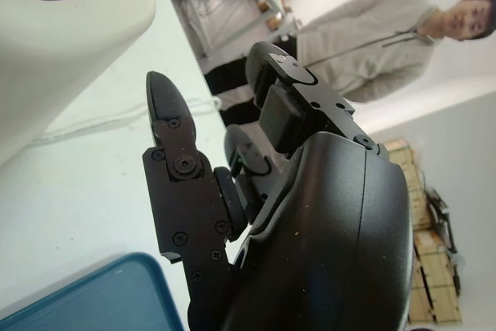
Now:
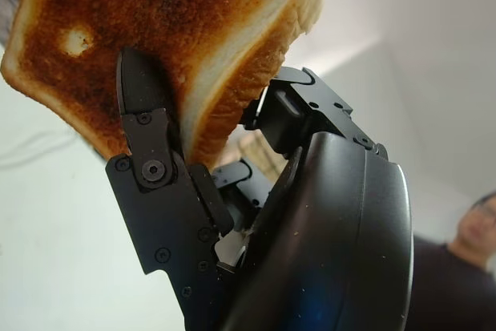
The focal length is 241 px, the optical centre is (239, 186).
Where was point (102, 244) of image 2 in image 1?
hidden
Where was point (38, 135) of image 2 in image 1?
[192, 100]
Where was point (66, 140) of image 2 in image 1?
[209, 110]
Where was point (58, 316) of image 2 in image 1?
hidden
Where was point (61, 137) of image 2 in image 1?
[205, 107]
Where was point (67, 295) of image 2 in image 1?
hidden
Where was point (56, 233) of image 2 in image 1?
hidden
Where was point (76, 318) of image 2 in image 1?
hidden
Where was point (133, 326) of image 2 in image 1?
hidden
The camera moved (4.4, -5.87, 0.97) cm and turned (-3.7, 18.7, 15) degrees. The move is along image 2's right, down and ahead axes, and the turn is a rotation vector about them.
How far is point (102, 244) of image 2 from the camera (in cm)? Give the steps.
In image 1: hidden, so can't triangulate
Estimated depth ≈ 34.5 cm
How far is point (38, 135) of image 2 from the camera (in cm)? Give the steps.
In image 1: (192, 100)
Lens distortion: small
With the camera's turn undone = (192, 100) rotated by (3.7, -18.7, -15) degrees = (71, 97)
Parallax in y = 97 - 135 = -38 px
Pixels from centre = 97 - 186 = -89 px
Depth = (focal length × move down - pixels from centre × move ahead) / parallax = (241 × (-5.87) - (-89) × 0.97) / (-38) = (-1414.67 - (-86.33)) / (-38) = -1328.34 / (-38) = 35.0 cm
